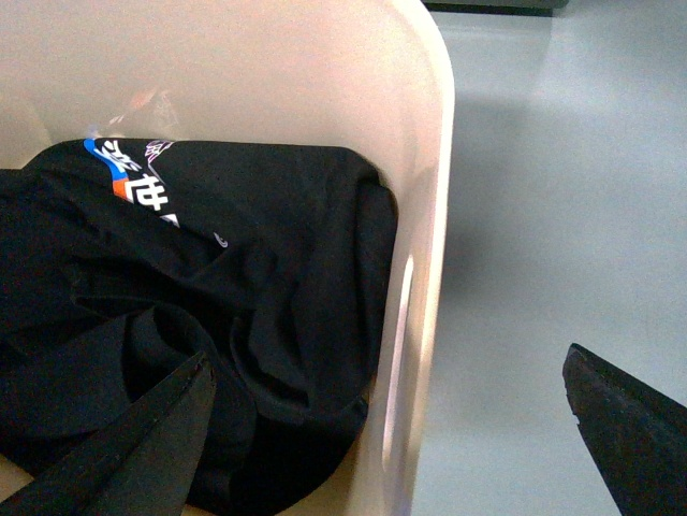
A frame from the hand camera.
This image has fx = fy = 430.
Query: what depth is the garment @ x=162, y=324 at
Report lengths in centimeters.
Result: 27.1 cm
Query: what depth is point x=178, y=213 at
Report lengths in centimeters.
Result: 32.4 cm
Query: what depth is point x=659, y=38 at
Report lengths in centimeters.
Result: 35.9 cm
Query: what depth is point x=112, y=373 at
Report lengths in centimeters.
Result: 25.4 cm
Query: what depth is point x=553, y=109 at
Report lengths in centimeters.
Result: 36.2 cm
